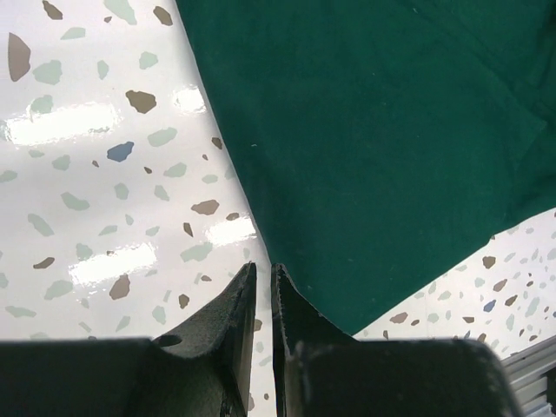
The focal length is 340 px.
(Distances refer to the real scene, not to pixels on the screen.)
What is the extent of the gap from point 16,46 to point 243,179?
0.163 meters

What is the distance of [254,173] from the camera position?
25.7 cm

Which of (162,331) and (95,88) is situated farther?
(162,331)

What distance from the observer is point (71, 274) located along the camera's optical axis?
24.5 centimetres

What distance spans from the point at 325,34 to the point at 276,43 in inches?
1.58

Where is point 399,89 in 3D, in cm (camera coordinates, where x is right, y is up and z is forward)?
(9.8, 10.4, 28.5)

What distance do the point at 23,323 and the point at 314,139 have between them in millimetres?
253

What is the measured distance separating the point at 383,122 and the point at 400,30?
0.077 metres

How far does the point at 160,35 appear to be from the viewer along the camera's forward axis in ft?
0.748

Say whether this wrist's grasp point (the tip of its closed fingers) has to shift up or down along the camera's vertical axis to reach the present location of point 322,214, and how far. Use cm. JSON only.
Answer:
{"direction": "up", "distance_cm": 2.2}

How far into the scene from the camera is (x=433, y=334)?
1.207 feet

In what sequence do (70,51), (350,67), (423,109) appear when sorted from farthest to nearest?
(423,109) > (350,67) > (70,51)

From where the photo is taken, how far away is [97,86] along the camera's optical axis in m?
0.224

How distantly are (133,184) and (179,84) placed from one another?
3.10 inches

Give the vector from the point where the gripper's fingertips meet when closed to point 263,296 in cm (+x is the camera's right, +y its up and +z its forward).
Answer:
(0.2, -0.1, -4.6)

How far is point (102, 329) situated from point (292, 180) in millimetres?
187

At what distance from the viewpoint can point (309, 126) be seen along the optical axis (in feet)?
0.857

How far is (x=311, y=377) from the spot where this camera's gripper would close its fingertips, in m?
0.118

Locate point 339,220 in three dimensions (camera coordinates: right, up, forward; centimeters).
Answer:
(4.5, -0.7, 27.7)

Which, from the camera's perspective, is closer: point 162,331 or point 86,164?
point 86,164

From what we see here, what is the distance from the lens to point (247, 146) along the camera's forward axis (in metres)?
0.252

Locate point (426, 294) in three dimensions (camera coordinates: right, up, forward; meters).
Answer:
(0.150, -0.087, 0.352)

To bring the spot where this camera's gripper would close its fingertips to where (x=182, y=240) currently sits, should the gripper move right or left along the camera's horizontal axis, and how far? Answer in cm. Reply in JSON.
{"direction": "left", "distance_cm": 7.0}

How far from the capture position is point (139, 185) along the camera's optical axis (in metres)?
0.245

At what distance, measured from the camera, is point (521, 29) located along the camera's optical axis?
1.027ft

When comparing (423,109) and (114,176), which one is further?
(423,109)

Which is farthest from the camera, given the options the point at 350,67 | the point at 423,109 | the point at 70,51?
the point at 423,109
